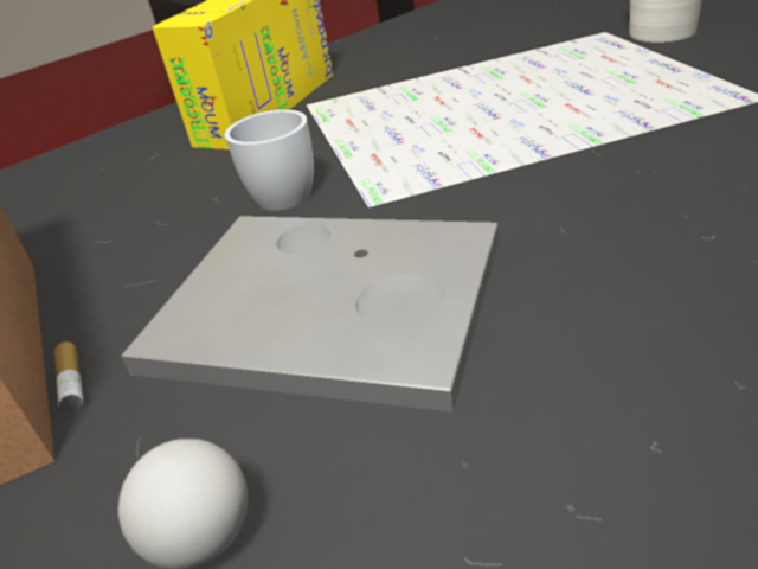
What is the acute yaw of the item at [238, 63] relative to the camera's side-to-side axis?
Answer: ~66°.
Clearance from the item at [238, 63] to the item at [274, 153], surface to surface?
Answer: ~3.0 inches.
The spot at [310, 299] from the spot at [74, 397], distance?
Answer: ~4.6 inches.
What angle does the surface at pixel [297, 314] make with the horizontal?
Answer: ~0°.
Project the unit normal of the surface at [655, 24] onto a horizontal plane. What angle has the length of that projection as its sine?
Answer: ~87°.
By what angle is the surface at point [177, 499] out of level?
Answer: ~37°.
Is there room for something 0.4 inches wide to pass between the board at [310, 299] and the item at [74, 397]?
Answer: Yes.
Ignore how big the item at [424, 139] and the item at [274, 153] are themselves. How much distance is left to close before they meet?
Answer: ~1.1 inches.
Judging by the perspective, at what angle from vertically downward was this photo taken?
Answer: ~55°.
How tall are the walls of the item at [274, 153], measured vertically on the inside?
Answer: ~1.7 inches.
